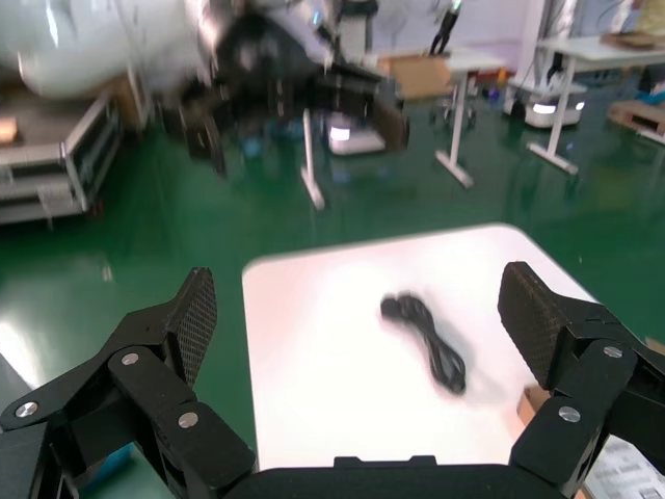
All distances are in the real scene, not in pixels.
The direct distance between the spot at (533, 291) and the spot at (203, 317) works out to 9.6 cm.
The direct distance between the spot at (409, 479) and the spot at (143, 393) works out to 5.2 cm.
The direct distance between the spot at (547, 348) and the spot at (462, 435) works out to 44.7 cm.
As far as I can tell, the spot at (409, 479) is 6.8 cm from the camera.
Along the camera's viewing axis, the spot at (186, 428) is 7.9 cm out.
